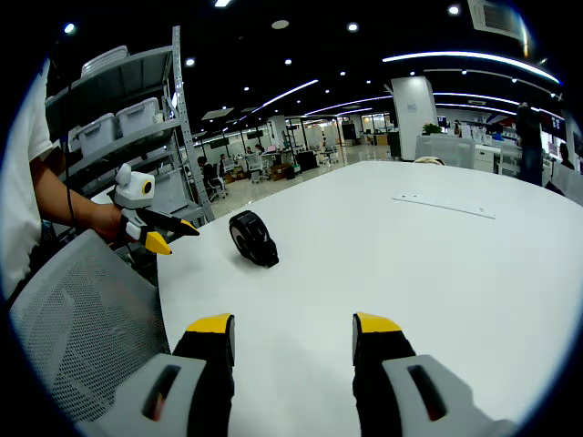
<question>In this picture, how far from the camera is point column 403, row 148?
[A] 4.298 m
[B] 6.343 m
[C] 2.912 m</question>
<answer>A</answer>
<question>Which is at a greater distance from the camera, point column 259, row 180 or point column 445, row 167?
[A] point column 259, row 180
[B] point column 445, row 167</question>
<answer>A</answer>
<question>Measure the straight-line distance from point column 153, row 164 to point column 445, row 167.
[A] 1.373 m
[B] 10.847 m
[C] 2.734 m
[D] 5.446 m</question>
<answer>C</answer>
<question>I'd like to know which is nearer the camera: point column 387, row 217 or point column 392, row 319.
[A] point column 387, row 217
[B] point column 392, row 319</question>
<answer>B</answer>
<question>What distance separates point column 153, row 164 from the camera?
[A] 3.275 m
[B] 0.992 m
[C] 0.546 m
[D] 1.803 m</question>
<answer>D</answer>
<question>Give the depth of point column 333, row 273 relative to the camera.
[A] 0.267 m
[B] 0.135 m</question>
<answer>A</answer>
